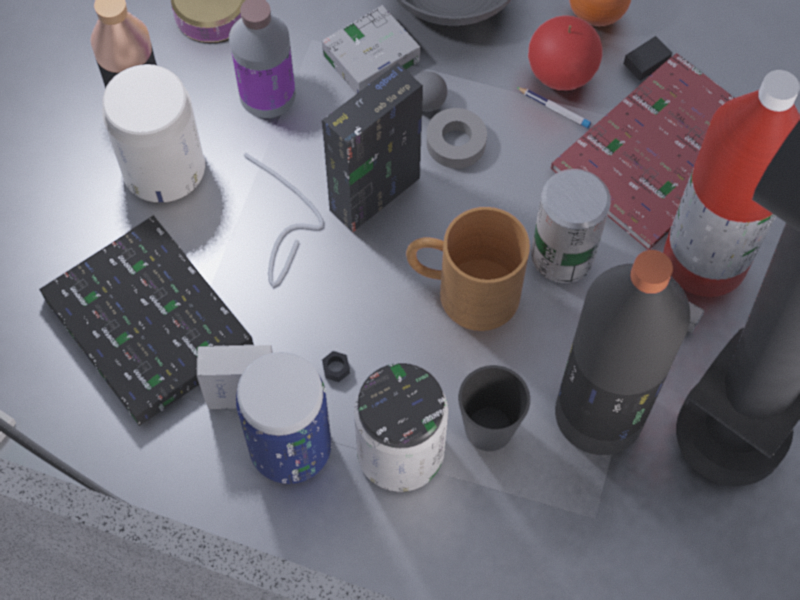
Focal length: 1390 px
> Of the box at (370, 48) and the bottle at (725, 187), which has the smaller depth?
The bottle.
> Of pixel (181, 14) and pixel (604, 361), which has the smaller depth?
Pixel (604, 361).
> Of the jar at (284, 417) and pixel (147, 47), which has the smaller depth?
The jar at (284, 417).
> Checking: how far is the bottle at (725, 187) from the box at (370, 48) in meters?
Roughly 0.46m.
> depth of the cup at (493, 406)
Give it in meters.
Roughly 1.36m.
> Find the distance between pixel (82, 74) and the camera. Give it in meters.
Roughly 1.53m.
> What is the true 3D distance from the cup at (493, 406) to the jar at (284, 417) in meters?
Roughly 0.24m.
